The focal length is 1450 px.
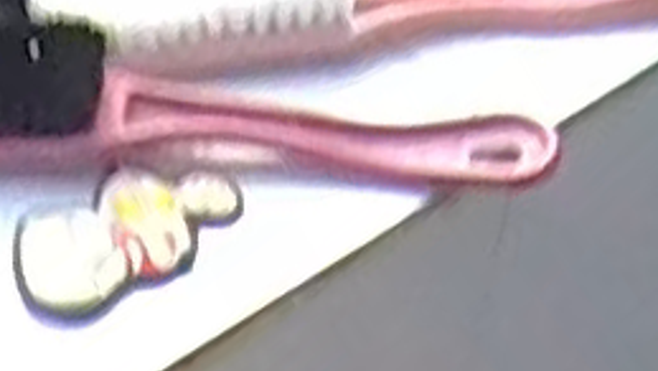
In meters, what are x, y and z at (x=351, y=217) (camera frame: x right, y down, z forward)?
(0.006, 0.009, 0.394)

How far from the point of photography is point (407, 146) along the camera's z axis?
0.403 meters

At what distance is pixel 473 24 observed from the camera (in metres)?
0.449

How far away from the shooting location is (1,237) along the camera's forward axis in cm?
37.0

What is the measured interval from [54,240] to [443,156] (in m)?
0.109

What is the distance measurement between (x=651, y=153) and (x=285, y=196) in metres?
0.893

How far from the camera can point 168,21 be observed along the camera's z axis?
41.4cm

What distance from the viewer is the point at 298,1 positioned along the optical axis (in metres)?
0.419

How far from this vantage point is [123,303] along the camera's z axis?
36.2 centimetres

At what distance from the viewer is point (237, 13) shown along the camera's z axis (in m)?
0.418

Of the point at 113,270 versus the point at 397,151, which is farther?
the point at 397,151

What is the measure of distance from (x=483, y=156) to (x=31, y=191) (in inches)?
4.89

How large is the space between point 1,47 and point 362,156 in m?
0.101

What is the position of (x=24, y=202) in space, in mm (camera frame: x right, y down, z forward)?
(-79, 4, 374)

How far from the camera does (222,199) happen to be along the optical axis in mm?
385

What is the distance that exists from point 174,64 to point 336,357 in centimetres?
87.3

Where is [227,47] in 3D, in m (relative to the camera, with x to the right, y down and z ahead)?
(-0.030, -0.040, 0.421)

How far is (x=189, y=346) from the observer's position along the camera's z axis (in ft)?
1.202

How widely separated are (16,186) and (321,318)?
0.906 meters
